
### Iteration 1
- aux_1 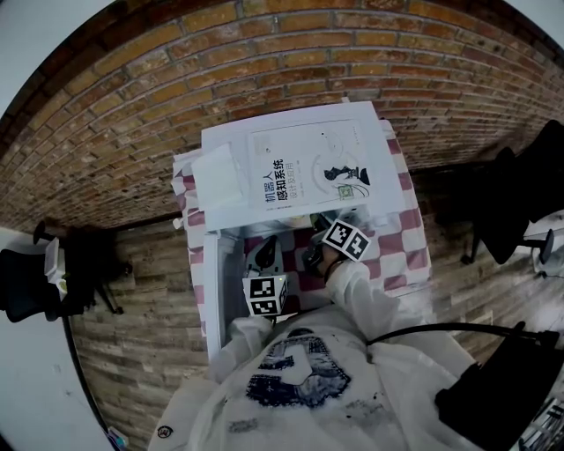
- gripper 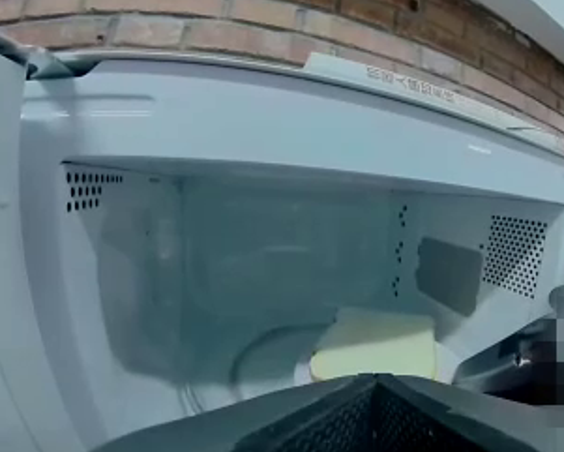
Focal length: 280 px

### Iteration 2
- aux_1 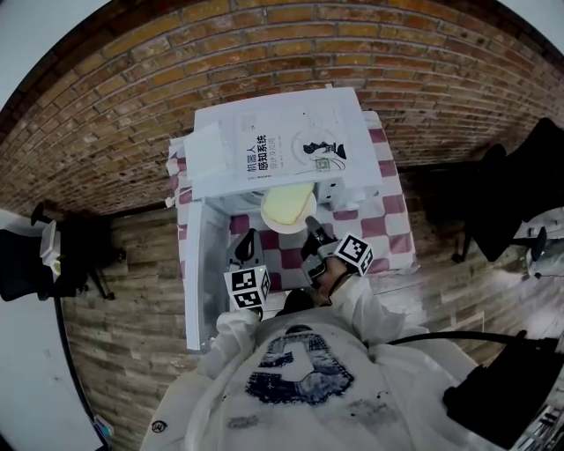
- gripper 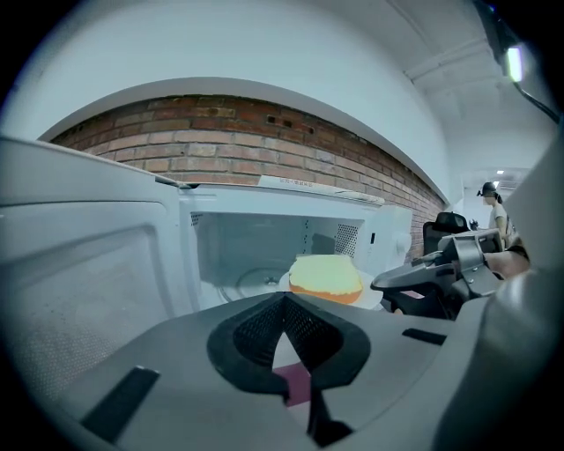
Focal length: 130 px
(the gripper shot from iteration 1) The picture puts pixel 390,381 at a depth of 8.8cm.
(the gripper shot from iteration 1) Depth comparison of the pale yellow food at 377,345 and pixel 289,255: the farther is pixel 289,255.
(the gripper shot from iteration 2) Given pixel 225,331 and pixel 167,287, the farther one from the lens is pixel 167,287.
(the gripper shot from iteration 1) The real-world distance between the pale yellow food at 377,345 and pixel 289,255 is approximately 18.1cm.
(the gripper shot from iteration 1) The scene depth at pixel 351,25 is 44.4cm.
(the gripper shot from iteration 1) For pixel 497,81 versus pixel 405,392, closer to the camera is pixel 405,392.
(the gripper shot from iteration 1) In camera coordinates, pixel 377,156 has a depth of 10.6cm.
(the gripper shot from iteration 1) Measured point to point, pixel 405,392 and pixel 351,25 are 56.1cm apart.
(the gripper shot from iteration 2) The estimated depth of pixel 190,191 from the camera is 13.3cm.
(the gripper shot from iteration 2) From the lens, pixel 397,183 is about 80.5cm away.
